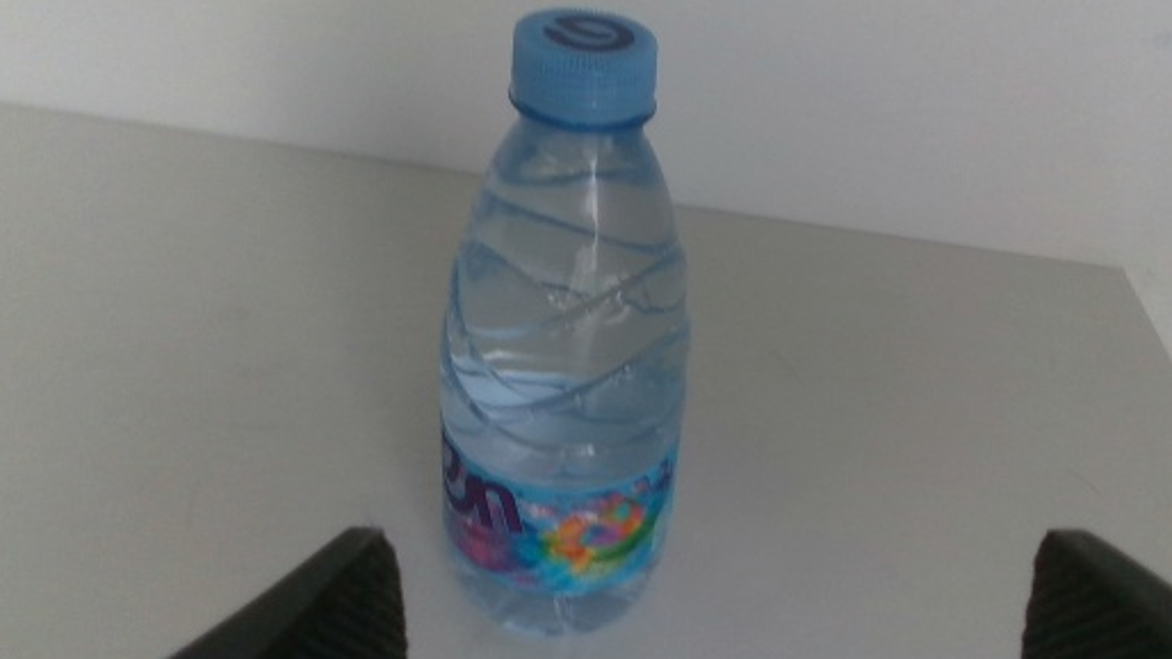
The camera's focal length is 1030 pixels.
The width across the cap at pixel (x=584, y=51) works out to 1.2 inches.
